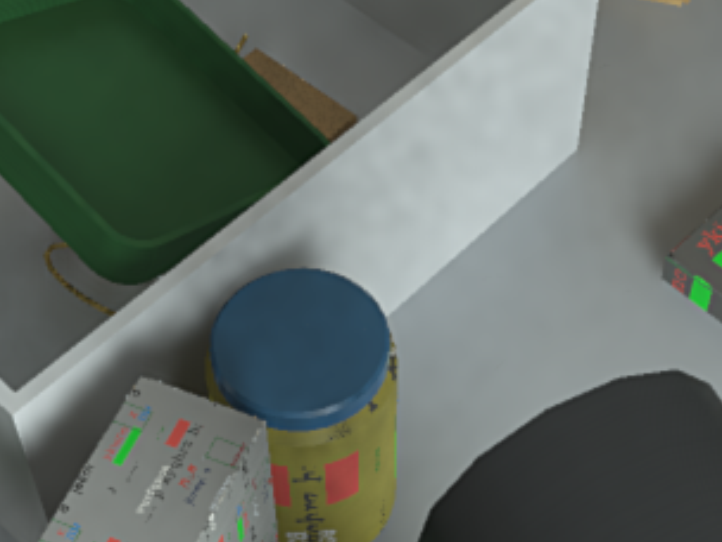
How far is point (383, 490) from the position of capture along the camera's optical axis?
31.98 inches

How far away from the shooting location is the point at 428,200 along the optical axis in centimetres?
88.1

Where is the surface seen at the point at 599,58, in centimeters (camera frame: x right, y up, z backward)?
(15.4, 13.7, -104.5)

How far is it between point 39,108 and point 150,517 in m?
0.262

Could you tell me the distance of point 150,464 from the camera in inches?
26.55

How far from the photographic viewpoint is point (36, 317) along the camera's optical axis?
92.7 cm

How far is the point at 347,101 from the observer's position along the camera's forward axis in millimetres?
1021

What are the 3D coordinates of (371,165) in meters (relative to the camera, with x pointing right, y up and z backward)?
(0.005, 0.052, -0.807)

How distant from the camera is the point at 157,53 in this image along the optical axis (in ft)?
2.944

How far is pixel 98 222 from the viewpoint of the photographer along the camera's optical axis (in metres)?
0.759

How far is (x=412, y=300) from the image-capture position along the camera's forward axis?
93.4cm

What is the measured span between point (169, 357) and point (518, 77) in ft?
0.825
